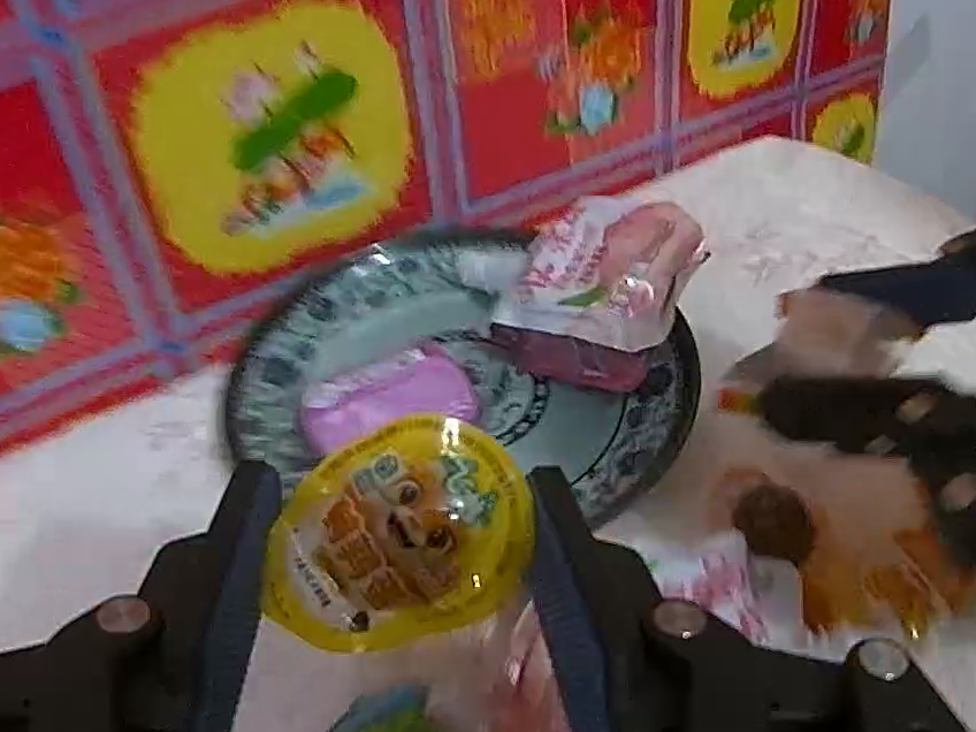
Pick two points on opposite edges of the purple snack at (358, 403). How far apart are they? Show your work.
Physical size ~ 5.9 cm
Endpoints: (300, 417), (467, 378)
Size in the image = sqrt((467 - 300)**2 + (417 - 378)**2) = 171 px
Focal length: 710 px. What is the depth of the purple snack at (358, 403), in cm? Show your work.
Depth = focal length * physical size / size in the image = 710 * 5.9 / 171 = 24.5 cm
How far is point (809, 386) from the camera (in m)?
0.146
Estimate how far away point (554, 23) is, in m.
0.310
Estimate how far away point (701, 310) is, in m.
0.275
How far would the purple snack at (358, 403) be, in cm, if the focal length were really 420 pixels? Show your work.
Depth = focal length * physical size / size in the image = 420 * 5.9 / 171 = 14.5 cm
